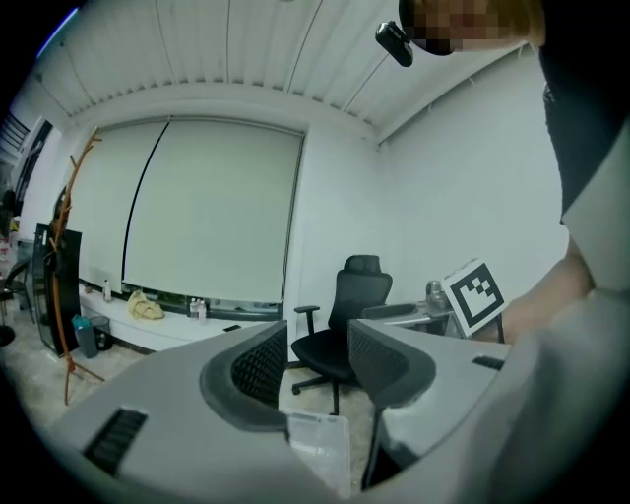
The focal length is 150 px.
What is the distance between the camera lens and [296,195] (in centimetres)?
138.5

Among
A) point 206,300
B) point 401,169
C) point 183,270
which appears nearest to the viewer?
point 183,270

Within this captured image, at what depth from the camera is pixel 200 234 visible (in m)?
1.133

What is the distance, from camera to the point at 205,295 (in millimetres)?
1115

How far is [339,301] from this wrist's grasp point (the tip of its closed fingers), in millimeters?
1236

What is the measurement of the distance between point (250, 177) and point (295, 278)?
3.516 feet

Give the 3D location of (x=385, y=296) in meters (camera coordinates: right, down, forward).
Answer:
(0.518, 0.363, 1.052)

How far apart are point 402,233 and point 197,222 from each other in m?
1.976

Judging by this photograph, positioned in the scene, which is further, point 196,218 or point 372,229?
point 372,229

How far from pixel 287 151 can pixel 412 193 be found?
1410 millimetres

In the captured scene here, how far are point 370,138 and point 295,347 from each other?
7.925 feet

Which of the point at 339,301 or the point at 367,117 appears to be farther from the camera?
the point at 367,117

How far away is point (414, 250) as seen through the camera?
1.249 meters

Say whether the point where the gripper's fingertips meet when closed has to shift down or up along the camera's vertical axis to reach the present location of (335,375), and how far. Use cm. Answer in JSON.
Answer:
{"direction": "down", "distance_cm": 64.0}

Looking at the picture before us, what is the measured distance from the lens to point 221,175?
1221 millimetres

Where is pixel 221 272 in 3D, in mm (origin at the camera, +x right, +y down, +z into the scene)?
(-850, 203, 1185)

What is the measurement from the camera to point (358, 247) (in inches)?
57.69

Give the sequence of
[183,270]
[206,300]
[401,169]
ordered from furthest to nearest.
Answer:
[401,169] → [206,300] → [183,270]

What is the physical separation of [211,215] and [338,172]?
1.317 metres

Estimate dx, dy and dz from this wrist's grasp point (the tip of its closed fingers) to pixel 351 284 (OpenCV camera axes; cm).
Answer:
(29.2, 25.8, 115.1)

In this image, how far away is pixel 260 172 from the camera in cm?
135.5

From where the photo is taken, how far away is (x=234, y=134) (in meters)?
1.268

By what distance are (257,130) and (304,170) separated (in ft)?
2.671

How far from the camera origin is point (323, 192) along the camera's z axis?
4.543 feet

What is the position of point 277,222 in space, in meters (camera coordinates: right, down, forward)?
(-0.388, -0.254, 1.389)

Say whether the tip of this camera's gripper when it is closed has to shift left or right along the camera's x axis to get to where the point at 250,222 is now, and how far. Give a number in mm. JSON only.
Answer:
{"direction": "left", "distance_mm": 629}
